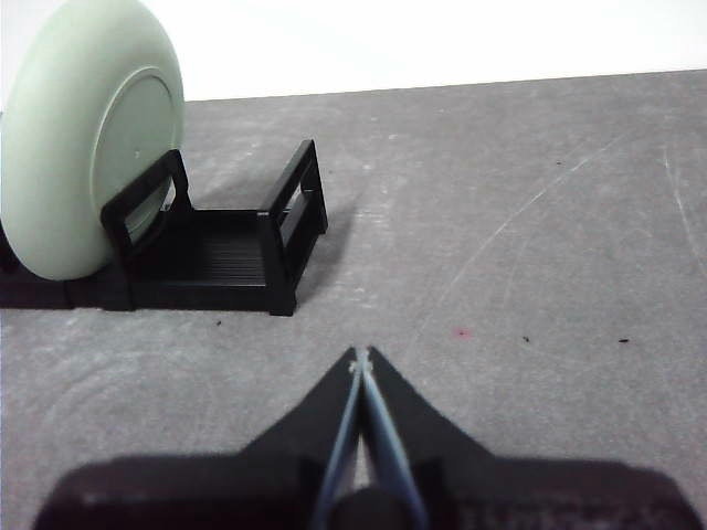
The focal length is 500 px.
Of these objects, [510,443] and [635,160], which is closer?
[510,443]

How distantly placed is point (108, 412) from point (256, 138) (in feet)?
1.377

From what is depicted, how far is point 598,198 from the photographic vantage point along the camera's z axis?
0.414 metres

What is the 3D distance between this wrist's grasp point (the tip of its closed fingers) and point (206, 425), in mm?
164

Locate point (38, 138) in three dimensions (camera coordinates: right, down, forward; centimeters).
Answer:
(-16.6, -6.4, 25.6)

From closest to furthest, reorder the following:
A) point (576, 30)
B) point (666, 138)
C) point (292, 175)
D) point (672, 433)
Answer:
point (672, 433) < point (292, 175) < point (666, 138) < point (576, 30)

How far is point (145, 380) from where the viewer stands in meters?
0.295

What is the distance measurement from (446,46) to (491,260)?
0.461 m

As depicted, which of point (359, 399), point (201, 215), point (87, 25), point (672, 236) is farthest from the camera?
point (201, 215)

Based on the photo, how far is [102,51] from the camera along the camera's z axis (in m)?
0.275

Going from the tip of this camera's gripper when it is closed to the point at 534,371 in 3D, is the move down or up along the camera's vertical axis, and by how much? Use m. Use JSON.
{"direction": "down", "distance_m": 0.033}

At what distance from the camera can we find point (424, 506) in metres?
0.067

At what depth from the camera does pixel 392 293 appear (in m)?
0.339

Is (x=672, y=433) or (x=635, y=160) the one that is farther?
(x=635, y=160)

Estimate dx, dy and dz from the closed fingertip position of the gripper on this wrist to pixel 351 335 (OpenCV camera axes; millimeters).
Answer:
(-6, 19, 176)

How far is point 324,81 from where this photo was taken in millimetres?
755

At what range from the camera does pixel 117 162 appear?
320 millimetres

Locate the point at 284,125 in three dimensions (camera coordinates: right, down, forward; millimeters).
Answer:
(-102, -181, 651)

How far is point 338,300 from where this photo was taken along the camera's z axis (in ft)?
1.112

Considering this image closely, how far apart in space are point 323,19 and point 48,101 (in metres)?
0.536

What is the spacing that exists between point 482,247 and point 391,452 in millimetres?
303

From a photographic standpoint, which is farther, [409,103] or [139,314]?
[409,103]

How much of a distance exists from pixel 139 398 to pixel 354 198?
0.254 m

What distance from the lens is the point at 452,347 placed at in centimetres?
29.2

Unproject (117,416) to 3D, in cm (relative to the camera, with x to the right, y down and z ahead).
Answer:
(-13.4, 8.4, 27.4)

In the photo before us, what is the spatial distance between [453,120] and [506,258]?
296mm

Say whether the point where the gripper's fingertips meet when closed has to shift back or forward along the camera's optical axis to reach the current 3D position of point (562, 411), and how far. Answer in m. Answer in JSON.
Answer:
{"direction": "forward", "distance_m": 0.115}
